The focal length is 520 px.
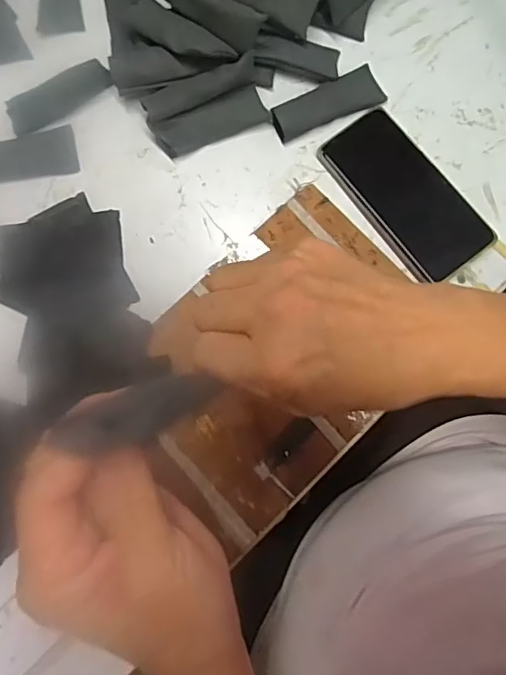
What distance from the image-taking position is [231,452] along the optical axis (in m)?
0.429

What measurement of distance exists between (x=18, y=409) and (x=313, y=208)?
0.961 ft

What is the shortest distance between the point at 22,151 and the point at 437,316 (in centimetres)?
41.6

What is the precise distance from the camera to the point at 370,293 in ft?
0.721

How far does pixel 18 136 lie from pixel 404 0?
1.292ft

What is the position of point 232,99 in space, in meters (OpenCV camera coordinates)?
(-0.018, -0.217, 0.444)

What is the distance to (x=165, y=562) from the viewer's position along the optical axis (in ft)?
0.692

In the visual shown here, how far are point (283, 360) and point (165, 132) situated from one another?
1.037 feet

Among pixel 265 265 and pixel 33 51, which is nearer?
pixel 265 265

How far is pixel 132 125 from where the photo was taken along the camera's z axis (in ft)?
1.524

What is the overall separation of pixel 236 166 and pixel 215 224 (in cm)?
5.8

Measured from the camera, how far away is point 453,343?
0.715ft

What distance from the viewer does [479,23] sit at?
450 mm

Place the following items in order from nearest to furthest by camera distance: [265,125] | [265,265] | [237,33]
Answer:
[265,265]
[237,33]
[265,125]

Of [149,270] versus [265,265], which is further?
[149,270]

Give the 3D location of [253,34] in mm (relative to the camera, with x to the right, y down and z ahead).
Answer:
(0, -260, 409)

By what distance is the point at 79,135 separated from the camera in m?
0.467

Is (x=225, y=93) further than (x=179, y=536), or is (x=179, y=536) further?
(x=225, y=93)

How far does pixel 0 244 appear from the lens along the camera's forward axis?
466 mm

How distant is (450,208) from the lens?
428 mm

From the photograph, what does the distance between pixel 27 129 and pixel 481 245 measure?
1.383 feet

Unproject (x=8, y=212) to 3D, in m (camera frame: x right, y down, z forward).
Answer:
(-0.218, -0.115, 0.466)

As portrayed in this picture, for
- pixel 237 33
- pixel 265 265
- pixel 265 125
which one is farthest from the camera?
pixel 265 125
